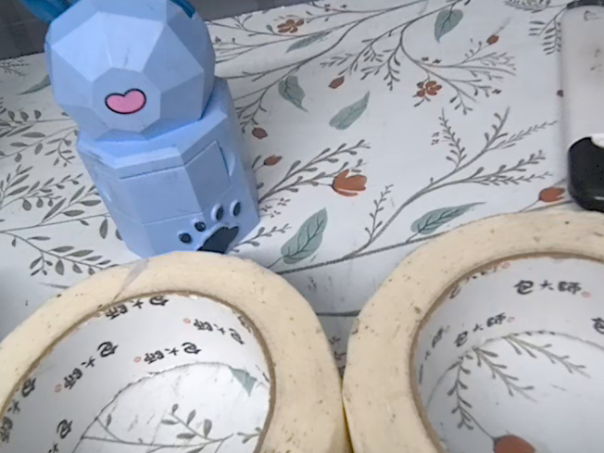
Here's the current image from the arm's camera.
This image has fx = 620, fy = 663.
> What's the distance to the point at column 188, row 129 from the camera position? Use meters.
0.236 meters
> Estimate how far from the lens the point at column 303, row 421 is. Use meters.
0.162 meters
> what depth is the point at column 168, row 133 at
Use meters.
0.235 meters
